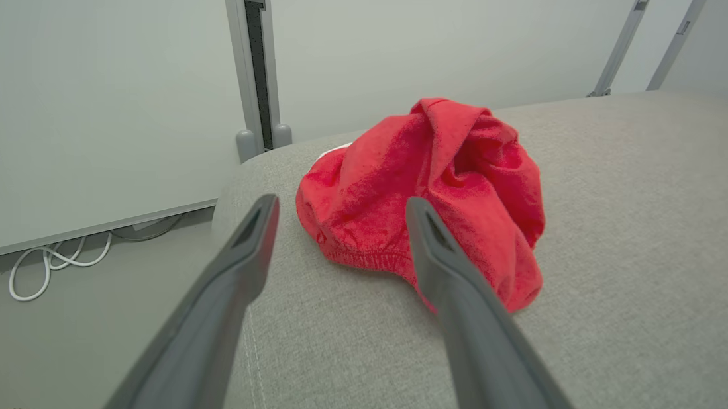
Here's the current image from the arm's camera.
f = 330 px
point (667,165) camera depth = 38.3 cm
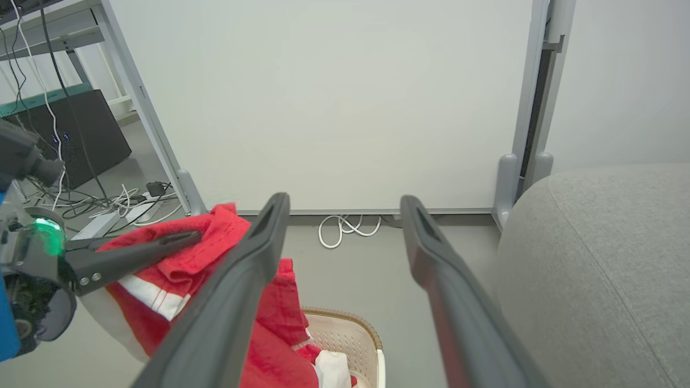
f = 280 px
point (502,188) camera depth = 72.3 cm
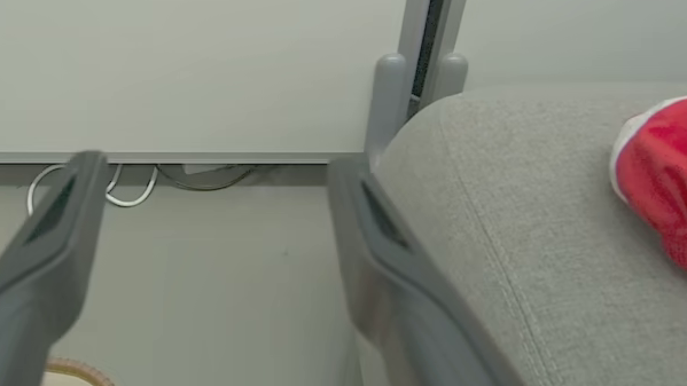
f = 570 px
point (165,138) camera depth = 78.2 cm
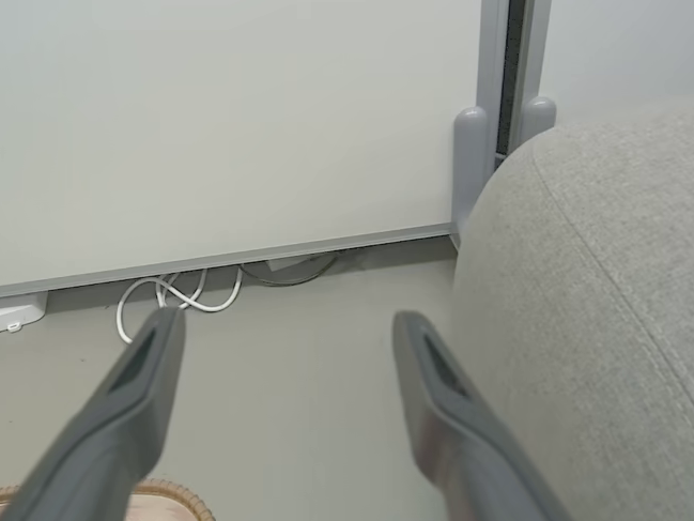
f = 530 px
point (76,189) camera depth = 66.1 cm
